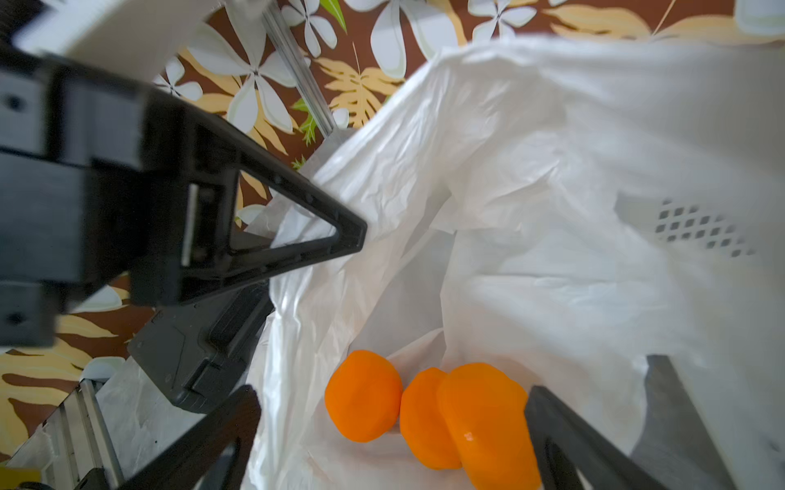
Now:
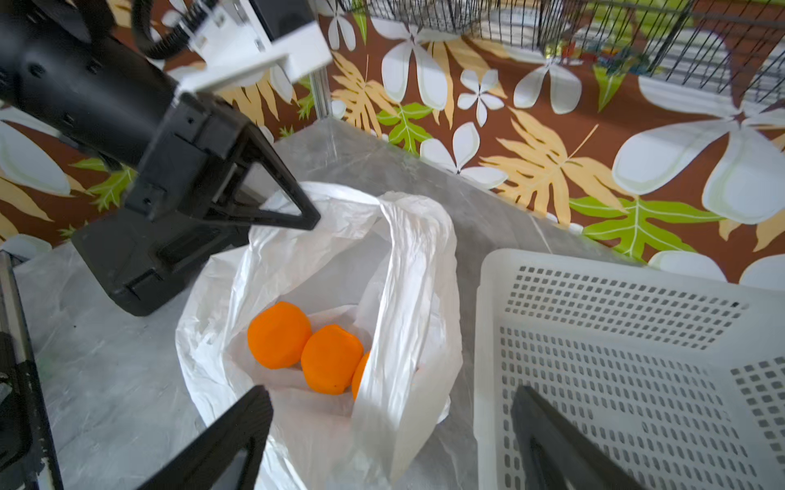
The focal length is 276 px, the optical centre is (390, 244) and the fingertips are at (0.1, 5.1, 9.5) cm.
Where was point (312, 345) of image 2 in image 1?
[407, 401]
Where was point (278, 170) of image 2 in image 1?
[272, 169]
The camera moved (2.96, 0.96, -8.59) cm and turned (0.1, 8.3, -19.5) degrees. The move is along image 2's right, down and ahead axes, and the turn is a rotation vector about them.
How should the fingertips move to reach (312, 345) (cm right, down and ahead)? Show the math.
In image 1: (407, 401)
Lens distortion: small
With the camera's turn undone = (407, 401) rotated by (-0.1, -8.3, 19.5) degrees = (313, 394)
Parallax in y = 394 - 345 = 49 px
Pixels from centre = 394 - 244 = 150 px
Depth = (focal length * move down - pixels from centre * move ahead) / parallax = (276 * 0.96 - 150 * (-8.59)) / 49 = (264.96 - (-1288.5)) / 49 = 1553.46 / 49 = 31.7 cm
Right of the camera ≈ -9.1 cm
Down from the camera ≈ 10.9 cm
Offset = (right, down, depth) - fingertips = (-9.1, 10.9, 31.7) - (0.1, 5.1, 9.5) = (-9.2, 5.8, 22.2) cm
Is that point where the fingertips would close? no
